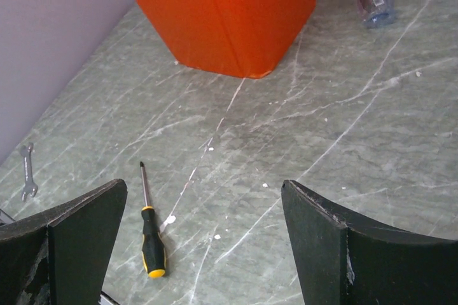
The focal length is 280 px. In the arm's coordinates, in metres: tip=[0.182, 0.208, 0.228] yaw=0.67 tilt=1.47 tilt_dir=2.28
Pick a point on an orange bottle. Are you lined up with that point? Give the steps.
Orange bottle: at (228, 37)
Spot straight below the gripper: (281, 266)
Error right in the picture ~ -0.019 m
Error up in the picture ~ 0.314 m
Picture right, in the arm's axes = (cos(yaw), sin(yaw)) = (cos(0.67), sin(0.67)) = (0.784, 0.621)
Picture up, in the arm's axes = (-sin(yaw), cos(yaw)) = (-0.621, 0.784)
Move = error right * picture right + error up * picture up = -0.019 * (0.784, 0.621) + 0.314 * (-0.621, 0.784) = (-0.210, 0.234) m
New position = tip + move = (0.182, 0.208) + (-0.210, 0.234) = (-0.028, 0.442) m
Length of the move = sqrt((-0.210)**2 + 0.234**2) = 0.314 m
Lined up (within 0.02 m)? 0.314 >= 0.02, so no
